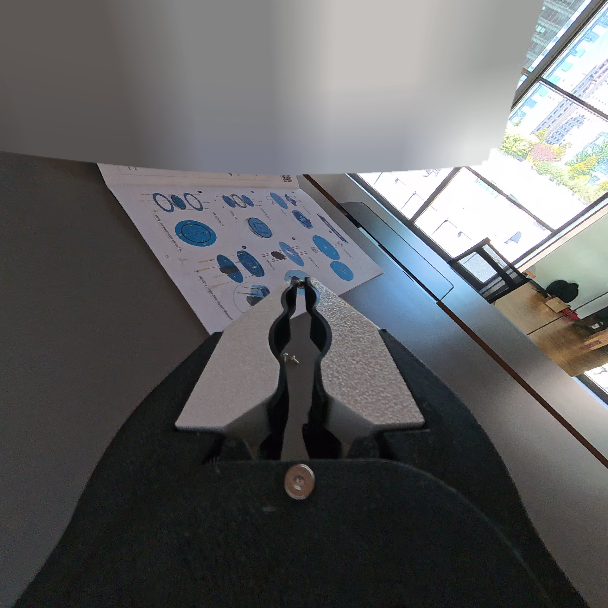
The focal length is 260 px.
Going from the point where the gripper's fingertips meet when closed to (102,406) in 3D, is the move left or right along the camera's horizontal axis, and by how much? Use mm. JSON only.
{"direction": "left", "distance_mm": 111}

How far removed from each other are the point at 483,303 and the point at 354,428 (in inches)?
21.28

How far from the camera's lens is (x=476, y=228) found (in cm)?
296.2

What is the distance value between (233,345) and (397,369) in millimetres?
55

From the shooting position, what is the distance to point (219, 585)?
0.127 feet

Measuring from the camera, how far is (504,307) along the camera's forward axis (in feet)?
9.038

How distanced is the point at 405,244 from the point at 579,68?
10.667ft

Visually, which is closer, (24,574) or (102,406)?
(24,574)

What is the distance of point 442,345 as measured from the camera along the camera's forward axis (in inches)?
13.20

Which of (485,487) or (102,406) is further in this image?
(102,406)

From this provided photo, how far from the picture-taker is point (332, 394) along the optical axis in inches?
2.83

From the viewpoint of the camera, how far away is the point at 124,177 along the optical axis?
26.1 cm

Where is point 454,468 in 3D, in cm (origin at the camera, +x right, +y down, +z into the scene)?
(3.3, 3.6, 5.6)

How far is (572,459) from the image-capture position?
0.304 m

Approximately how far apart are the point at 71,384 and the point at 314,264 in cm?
24.8

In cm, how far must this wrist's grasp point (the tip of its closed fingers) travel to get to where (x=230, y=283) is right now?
11.0

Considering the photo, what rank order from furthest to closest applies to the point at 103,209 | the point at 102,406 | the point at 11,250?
the point at 103,209 > the point at 11,250 > the point at 102,406

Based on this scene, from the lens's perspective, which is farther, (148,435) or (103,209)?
(103,209)

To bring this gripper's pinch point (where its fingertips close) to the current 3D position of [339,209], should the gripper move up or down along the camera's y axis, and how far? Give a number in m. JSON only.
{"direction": "up", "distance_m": 0.167}

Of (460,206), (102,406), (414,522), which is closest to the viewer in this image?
(414,522)

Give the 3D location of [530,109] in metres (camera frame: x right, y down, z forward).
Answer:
(2.127, -1.824, 2.395)

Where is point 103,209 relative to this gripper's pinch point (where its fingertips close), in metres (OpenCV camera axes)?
(-0.177, -0.071, 0.074)

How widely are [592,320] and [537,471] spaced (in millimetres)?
3403

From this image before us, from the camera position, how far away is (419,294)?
1.302 ft

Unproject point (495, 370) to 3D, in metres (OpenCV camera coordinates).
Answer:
(0.267, 0.093, 0.355)

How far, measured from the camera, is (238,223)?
0.304m

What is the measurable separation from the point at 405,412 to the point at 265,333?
0.053 metres
